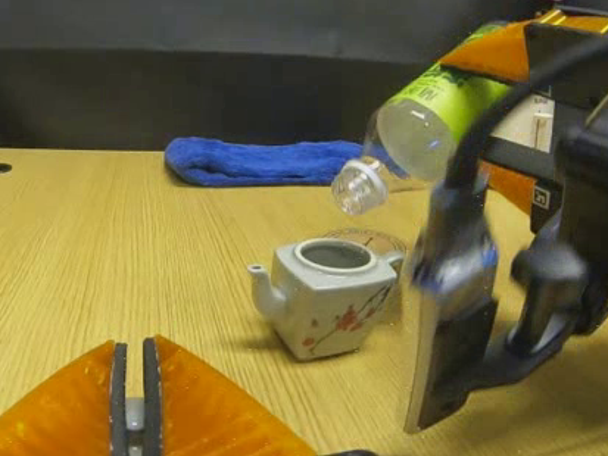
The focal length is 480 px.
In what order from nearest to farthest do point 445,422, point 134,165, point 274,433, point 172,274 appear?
point 274,433 < point 445,422 < point 172,274 < point 134,165

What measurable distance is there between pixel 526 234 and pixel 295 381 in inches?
13.72

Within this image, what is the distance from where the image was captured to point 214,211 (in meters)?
0.468

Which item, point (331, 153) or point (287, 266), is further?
point (331, 153)

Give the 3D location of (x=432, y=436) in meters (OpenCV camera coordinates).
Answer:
(0.071, 0.112, 0.203)

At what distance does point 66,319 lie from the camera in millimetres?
244

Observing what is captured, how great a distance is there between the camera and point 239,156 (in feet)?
1.976

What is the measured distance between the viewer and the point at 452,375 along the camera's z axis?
14.3 centimetres

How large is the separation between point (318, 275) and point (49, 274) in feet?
0.620

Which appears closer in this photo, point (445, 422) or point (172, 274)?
point (445, 422)

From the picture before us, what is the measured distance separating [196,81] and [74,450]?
2.193 ft

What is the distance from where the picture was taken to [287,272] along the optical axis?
0.774ft

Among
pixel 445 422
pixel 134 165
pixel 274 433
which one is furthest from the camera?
pixel 134 165

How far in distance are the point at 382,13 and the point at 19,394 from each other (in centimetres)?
75.0

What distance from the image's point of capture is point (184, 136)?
0.694 metres

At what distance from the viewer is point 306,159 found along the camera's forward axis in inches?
24.06

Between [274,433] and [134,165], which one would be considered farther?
[134,165]

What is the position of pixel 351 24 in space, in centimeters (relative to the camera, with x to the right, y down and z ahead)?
(9.6, -35.5, 69.0)

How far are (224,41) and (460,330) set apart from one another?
0.649 metres

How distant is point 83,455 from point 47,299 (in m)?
0.208

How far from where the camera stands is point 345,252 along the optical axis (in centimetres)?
26.6

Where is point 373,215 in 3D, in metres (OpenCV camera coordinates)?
(0.074, -0.013, 0.497)

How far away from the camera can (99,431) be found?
0.094 metres
